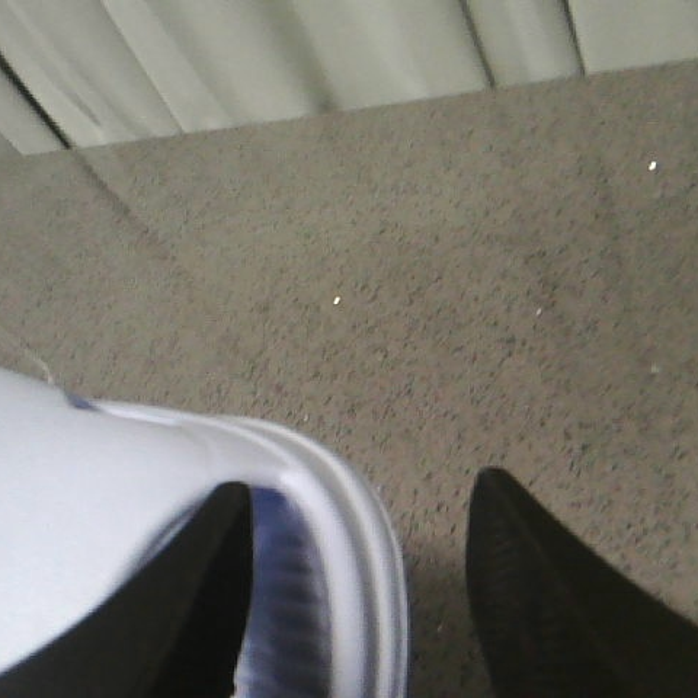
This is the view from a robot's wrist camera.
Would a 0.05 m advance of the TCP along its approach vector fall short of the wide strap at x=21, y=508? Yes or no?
No
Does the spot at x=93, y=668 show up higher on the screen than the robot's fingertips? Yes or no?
No.
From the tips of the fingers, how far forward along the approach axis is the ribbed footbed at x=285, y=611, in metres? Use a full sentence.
Along the gripper's pointing direction, the ribbed footbed at x=285, y=611 lies ahead of the fingertips by 0.006 m.
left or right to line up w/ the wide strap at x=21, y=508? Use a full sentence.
Aligning the TCP with the wide strap at x=21, y=508 requires a shift to the left.
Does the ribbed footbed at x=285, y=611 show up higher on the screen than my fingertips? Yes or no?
No.
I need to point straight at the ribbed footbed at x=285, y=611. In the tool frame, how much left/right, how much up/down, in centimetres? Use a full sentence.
The in-plane displacement from the gripper axis to the ribbed footbed at x=285, y=611 amounts to 1.4 cm to the left and 2.2 cm down.
